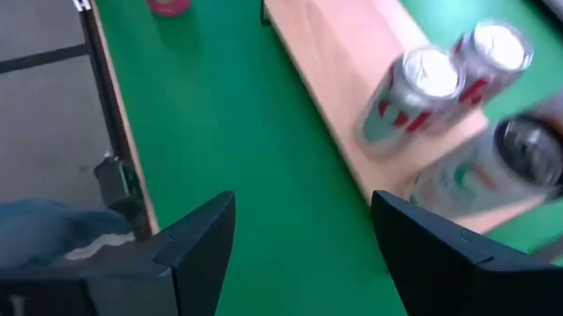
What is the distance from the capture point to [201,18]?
1.546 feet

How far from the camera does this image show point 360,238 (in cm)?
35.6

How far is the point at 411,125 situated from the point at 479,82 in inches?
2.77

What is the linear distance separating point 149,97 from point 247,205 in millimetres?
205

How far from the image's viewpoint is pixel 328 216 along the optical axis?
36.4cm

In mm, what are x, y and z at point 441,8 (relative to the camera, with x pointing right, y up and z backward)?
(275, 257, -508)

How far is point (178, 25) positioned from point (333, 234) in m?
0.387

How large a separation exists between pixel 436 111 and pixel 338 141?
0.390 ft

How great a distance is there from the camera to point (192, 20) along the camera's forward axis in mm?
468

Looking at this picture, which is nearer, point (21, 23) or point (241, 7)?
point (241, 7)

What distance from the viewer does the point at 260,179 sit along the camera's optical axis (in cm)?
37.7

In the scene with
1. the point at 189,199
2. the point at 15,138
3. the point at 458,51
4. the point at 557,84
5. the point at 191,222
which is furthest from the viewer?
the point at 15,138

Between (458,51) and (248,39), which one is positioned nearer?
(458,51)

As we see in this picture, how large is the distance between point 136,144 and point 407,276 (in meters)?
0.377

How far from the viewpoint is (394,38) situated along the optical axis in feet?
1.374

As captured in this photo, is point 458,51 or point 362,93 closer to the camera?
point 458,51

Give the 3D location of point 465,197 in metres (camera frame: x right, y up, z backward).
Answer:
(0.158, -0.034, -0.254)

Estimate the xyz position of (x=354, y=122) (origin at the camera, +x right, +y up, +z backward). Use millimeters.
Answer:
(88, 43, -361)

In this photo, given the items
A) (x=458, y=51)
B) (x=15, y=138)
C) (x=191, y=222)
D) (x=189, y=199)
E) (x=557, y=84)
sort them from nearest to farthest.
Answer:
(x=191, y=222)
(x=458, y=51)
(x=189, y=199)
(x=557, y=84)
(x=15, y=138)

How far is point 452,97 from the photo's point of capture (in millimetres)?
252

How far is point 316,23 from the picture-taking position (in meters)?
0.412

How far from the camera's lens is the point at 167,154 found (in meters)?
0.381

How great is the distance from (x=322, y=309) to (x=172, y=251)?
12.14 inches
